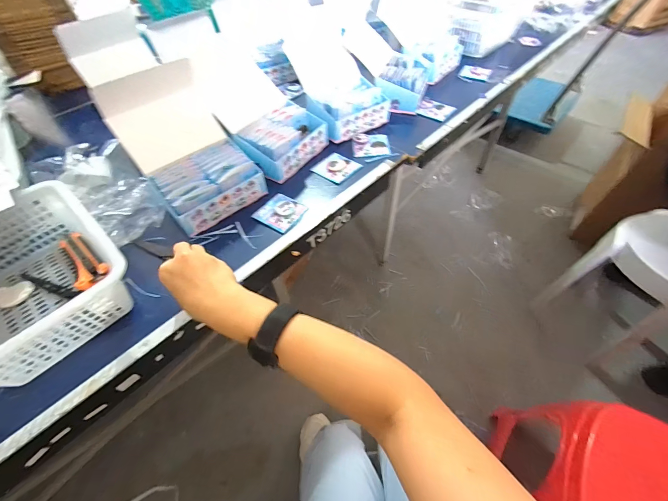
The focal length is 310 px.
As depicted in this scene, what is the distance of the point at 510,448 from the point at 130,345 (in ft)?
3.263

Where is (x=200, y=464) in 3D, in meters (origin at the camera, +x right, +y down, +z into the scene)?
(-0.416, 0.665, 0.952)

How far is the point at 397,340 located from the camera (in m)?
1.211

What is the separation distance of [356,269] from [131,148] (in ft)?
3.539

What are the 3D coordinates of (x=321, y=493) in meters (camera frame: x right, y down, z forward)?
(-0.021, 0.393, 0.496)

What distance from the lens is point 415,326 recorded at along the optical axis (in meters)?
1.215

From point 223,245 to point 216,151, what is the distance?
17.0 centimetres

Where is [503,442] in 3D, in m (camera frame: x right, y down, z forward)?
(0.450, 0.509, 0.814)

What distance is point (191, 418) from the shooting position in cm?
101.7

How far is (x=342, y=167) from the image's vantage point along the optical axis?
565 millimetres

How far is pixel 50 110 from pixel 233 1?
59.5 cm

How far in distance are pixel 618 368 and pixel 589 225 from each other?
0.604 meters

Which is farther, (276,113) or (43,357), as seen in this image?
(276,113)

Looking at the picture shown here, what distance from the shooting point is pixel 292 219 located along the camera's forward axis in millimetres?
492

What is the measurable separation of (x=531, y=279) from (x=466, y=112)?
90.8cm

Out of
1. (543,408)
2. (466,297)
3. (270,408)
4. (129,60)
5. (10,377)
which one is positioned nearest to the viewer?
(10,377)

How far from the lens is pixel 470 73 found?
30.77 inches

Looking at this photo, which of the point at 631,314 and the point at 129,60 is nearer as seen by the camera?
the point at 129,60

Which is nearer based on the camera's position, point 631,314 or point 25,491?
point 25,491

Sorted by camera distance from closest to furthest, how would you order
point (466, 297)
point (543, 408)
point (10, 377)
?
point (10, 377)
point (543, 408)
point (466, 297)

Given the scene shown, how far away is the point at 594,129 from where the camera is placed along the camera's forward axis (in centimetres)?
171.8

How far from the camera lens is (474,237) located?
1.374 metres

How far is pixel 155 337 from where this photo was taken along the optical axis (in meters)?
0.377
